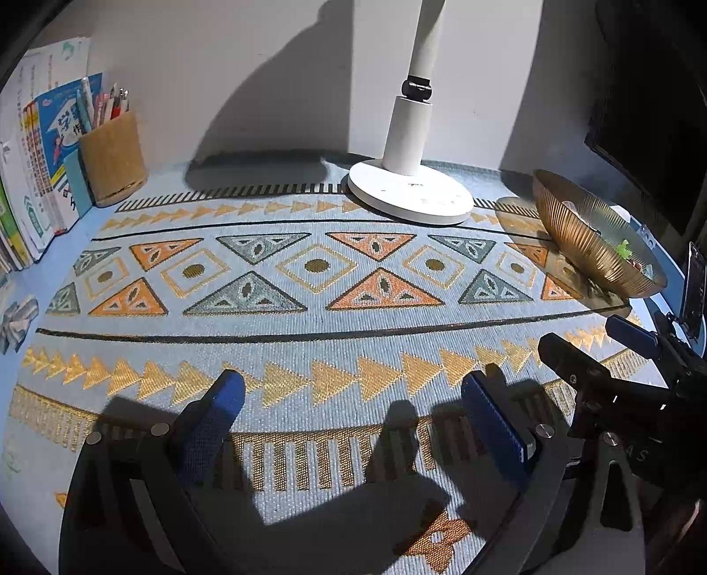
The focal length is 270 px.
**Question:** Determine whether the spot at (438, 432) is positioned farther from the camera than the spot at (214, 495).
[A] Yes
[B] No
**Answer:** A

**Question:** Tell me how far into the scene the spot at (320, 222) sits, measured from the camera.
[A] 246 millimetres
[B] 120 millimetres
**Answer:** A

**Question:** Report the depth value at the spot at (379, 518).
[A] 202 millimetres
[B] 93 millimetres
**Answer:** B

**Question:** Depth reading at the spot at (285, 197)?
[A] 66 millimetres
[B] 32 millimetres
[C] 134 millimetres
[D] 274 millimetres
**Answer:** D

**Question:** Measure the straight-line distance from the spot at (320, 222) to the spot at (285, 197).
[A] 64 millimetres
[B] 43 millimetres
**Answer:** A

